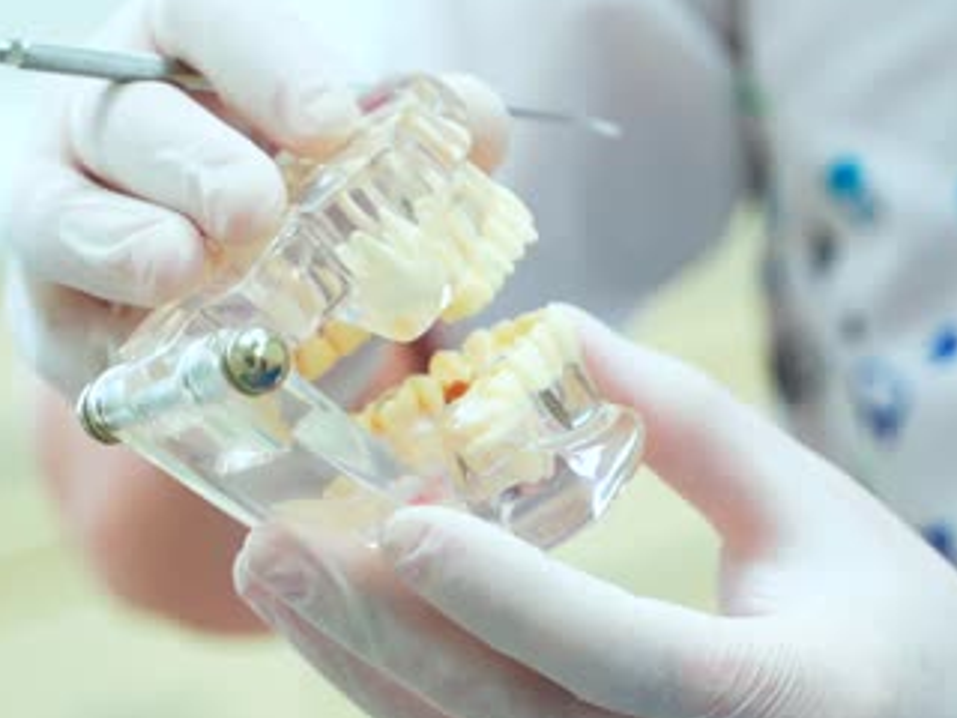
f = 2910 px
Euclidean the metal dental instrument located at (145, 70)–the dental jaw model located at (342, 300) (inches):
3.4
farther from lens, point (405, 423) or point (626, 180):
point (626, 180)
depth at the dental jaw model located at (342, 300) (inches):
22.7
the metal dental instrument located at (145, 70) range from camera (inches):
24.6
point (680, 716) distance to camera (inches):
22.7
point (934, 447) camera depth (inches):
33.2
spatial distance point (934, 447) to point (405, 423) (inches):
11.6
